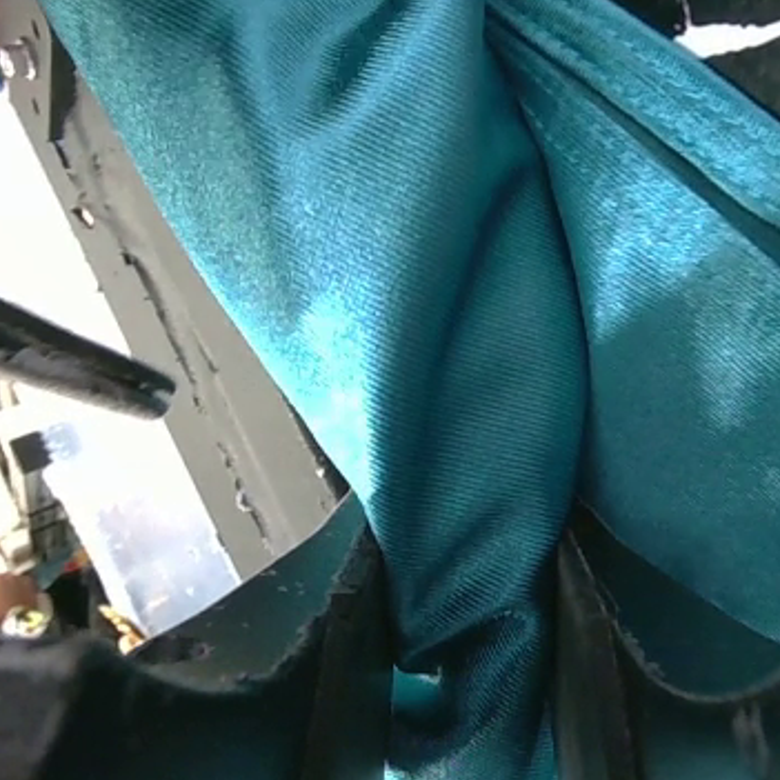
(1) Do you know how far the fingertips are from the cloth located at x=530, y=263? Use a full sentence.
Solution: Measured at the fingertips, my distance to the cloth located at x=530, y=263 is 5.1 cm.
